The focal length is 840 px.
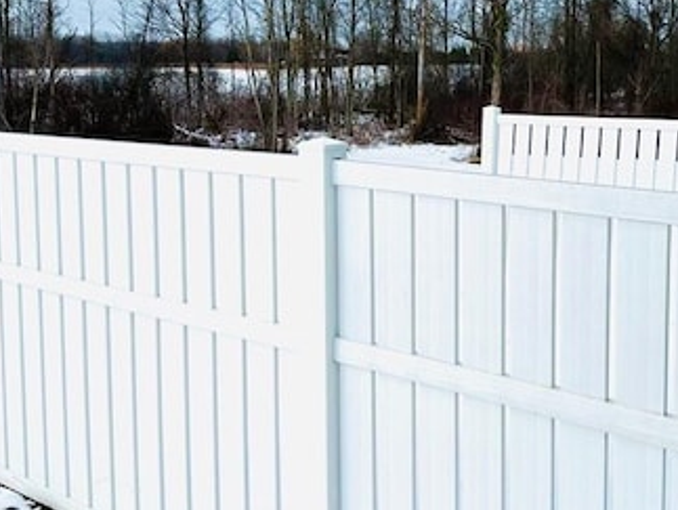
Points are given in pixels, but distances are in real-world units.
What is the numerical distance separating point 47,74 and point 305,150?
47.9 ft

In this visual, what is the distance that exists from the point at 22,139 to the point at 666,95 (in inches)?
665

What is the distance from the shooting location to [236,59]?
55.9 feet

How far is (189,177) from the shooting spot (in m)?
2.31

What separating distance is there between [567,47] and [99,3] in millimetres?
9830

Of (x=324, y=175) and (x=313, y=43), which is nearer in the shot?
(x=324, y=175)

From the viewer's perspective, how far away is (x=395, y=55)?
701 inches

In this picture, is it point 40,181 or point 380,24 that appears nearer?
point 40,181

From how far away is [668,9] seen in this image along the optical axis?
691 inches

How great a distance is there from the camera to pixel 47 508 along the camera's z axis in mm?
3049

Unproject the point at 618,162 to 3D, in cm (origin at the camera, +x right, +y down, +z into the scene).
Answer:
(161, -53, 466)

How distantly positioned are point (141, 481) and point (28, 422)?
2.07ft

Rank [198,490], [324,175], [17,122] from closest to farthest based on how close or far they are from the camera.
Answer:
1. [324,175]
2. [198,490]
3. [17,122]

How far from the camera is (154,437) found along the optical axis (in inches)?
103

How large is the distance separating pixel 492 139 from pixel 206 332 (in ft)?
10.4

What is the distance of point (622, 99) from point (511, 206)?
1743 centimetres

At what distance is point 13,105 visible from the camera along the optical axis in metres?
15.5

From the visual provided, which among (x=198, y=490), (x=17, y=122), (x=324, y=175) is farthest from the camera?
(x=17, y=122)

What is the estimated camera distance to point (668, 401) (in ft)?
4.91

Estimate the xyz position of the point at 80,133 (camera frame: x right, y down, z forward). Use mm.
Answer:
(-4832, -2333, 16205)

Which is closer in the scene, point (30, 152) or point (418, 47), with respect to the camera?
point (30, 152)

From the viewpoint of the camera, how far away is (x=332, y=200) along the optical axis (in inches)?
78.7

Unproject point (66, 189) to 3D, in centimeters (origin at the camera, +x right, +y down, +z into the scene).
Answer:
(-85, -21, 273)
